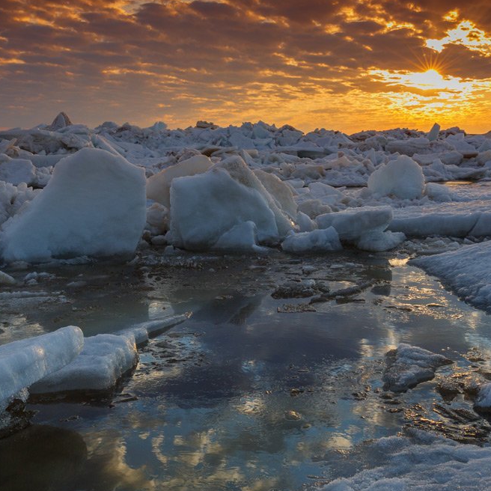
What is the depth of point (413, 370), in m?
2.920
